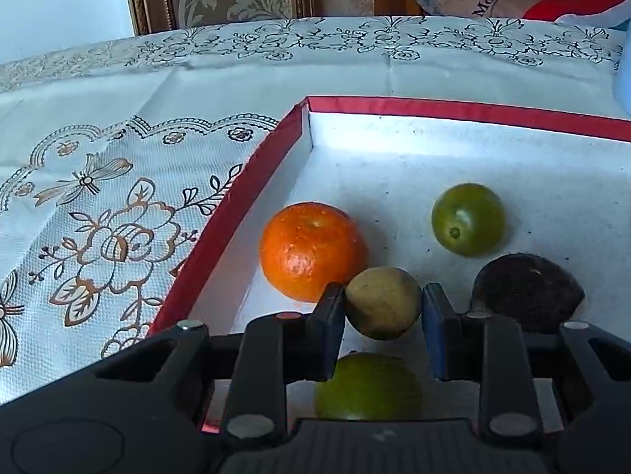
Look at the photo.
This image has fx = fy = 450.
### To reach the green fruit at <469, 211>, which way would the orange at <312, 246> need to slide across the image, right or left?
A) left
B) right
B

### For reaching the tan fruit at <382, 295>, does the green fruit at <469, 211> go up or down in the picture?
A) up
B) down
B

### Is the 5 cm opening of the gripper wide enough for the green fruit at <469, 211>?
A) Yes
B) No
A

